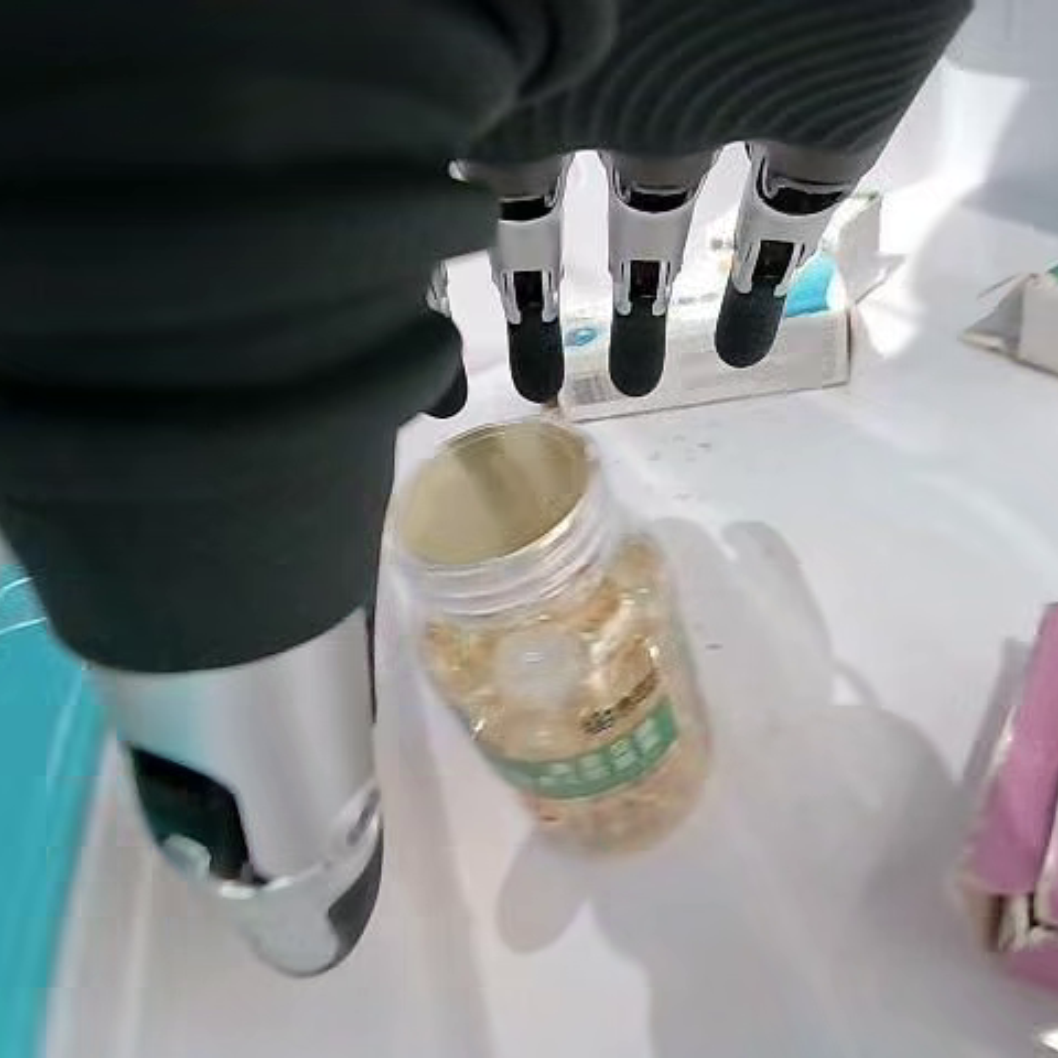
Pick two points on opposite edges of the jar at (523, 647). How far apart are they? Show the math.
Actual span: about 5.1 cm
Edge pixels: (428, 672), (675, 608)
Span in pixels = sqrt((675 - 428)^2 + (672 - 608)^2) = 255 px
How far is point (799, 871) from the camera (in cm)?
15.7
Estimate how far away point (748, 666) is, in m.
0.198
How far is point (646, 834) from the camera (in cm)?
16.4
